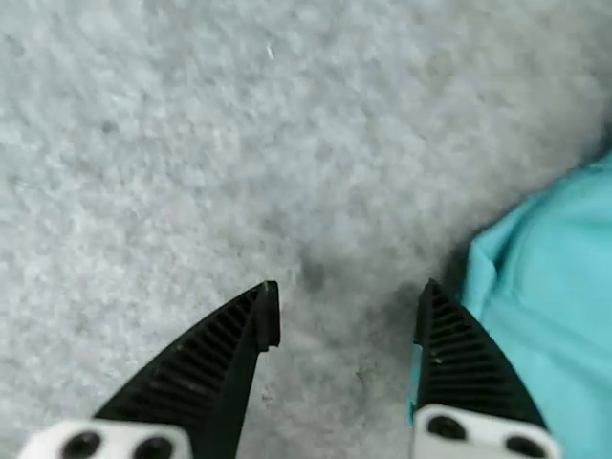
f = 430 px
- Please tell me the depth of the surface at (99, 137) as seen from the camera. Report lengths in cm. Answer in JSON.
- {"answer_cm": 11.9}
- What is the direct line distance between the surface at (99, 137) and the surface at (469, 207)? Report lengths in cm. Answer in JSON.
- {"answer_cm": 10.6}
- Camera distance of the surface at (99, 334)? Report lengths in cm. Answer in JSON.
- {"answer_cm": 15.0}
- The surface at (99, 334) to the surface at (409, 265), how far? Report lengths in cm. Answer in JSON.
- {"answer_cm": 10.7}
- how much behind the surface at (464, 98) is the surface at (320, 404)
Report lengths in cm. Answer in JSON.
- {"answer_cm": 5.2}
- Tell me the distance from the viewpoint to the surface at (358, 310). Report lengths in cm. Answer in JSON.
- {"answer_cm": 14.5}
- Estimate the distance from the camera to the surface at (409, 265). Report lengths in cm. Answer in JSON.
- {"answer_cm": 13.7}
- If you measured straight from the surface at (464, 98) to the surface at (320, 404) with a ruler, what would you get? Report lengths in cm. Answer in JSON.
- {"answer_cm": 11.8}
